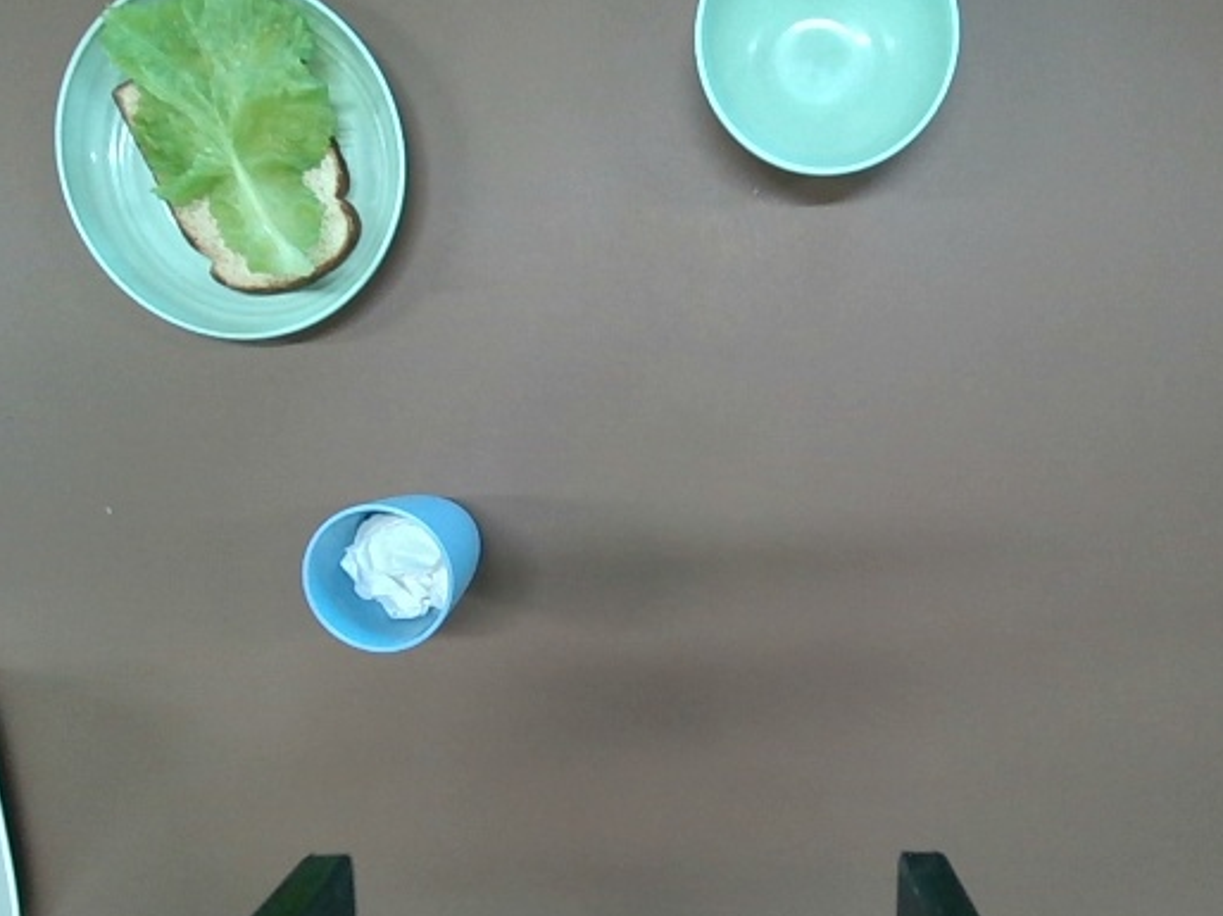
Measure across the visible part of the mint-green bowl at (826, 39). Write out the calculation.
True span ≈ 13.3 cm
Edges: (698, 59), (955, 59)
Apparent span = 955 − 698 = 257 px
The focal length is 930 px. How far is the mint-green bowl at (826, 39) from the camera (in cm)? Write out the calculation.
Distance = focal length × true span ÷ apparent span = 930 × 13.3 ÷ 257 = 48.1 cm
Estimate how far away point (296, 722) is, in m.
0.603
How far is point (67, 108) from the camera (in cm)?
51.4
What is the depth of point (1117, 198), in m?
0.528
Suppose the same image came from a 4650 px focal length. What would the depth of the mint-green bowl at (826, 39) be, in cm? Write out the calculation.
Distance = focal length × true span ÷ apparent span = 4650 × 13.3 ÷ 257 = 240.6 cm
